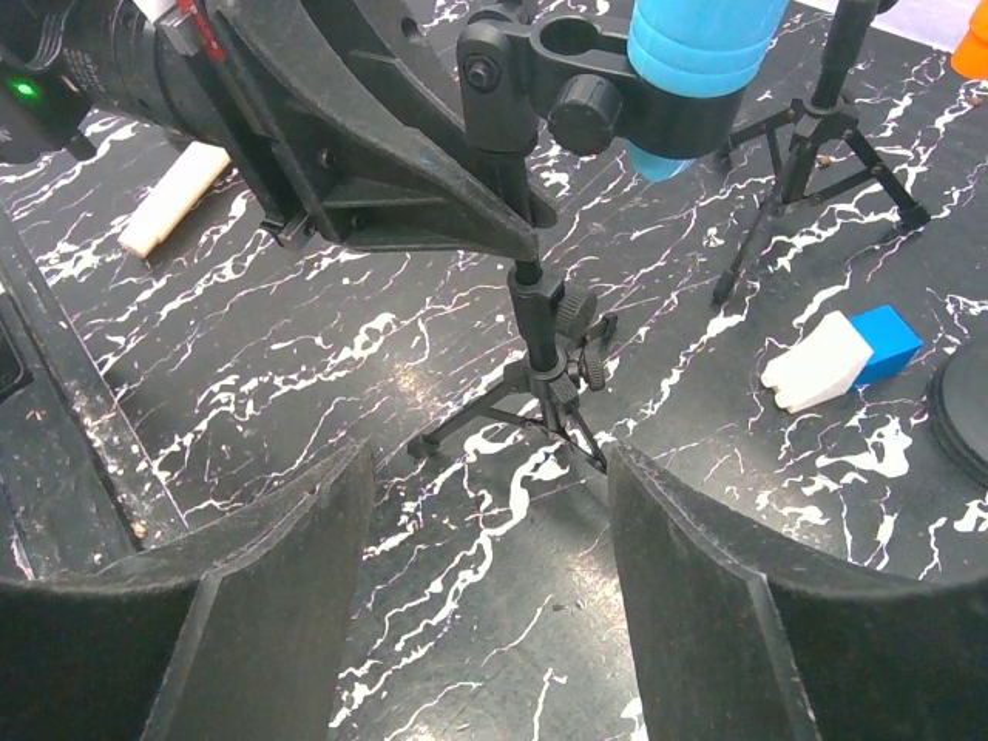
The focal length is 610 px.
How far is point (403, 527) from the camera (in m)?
0.378
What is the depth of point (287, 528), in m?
0.090
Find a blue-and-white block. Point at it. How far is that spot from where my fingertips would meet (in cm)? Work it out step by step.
Where the fingertips would meet: at (488, 457), depth ~ 14.9 cm
Blue-and-white block: at (859, 351), depth ~ 33.6 cm
Ahead = object depth - fingertip depth = 33.6 - 14.9 = 18.7 cm
Right of the fingertips ~ 20.5 cm
Down from the fingertips ~ -3.4 cm
Total distance = sqrt(ahead**2 + right**2 + down**2) = sqrt(18.7**2 + 20.5**2 + (-3.4)**2) = 28.0 cm
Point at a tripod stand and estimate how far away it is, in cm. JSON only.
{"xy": [828, 119], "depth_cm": 36.0}
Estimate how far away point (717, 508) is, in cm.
9.9
